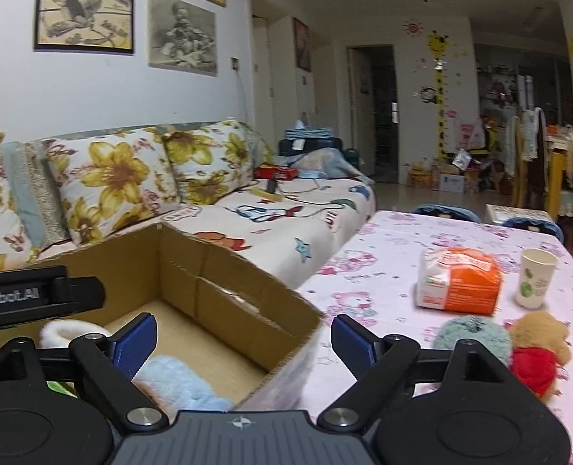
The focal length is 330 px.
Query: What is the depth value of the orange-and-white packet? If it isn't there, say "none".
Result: Approximately 410 mm
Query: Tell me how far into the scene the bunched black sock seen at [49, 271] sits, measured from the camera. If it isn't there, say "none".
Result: none
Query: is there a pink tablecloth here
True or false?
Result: True
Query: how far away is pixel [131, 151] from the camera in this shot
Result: Approximately 1051 mm
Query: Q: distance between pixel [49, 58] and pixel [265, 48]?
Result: Approximately 2281 mm
